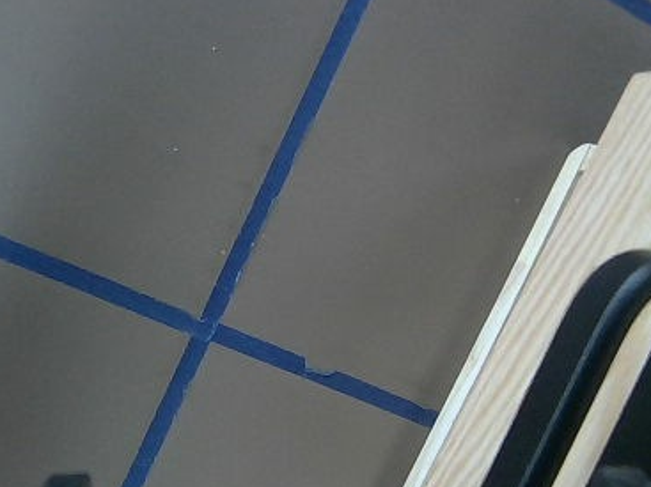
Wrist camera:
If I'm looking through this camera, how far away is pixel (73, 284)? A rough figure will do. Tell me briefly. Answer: About 37 centimetres.
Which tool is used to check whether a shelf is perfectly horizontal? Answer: A spirit level
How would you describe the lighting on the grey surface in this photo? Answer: The lighting is dim and soft, without harsh glare on the grey surface.
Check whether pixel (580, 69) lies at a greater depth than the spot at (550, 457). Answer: yep
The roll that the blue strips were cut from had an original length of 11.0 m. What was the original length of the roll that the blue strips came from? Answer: 11.0 m
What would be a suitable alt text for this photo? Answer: Blue strips cross on a grey surface beside a pale wooden object with a black curved part.
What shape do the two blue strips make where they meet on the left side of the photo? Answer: A cross
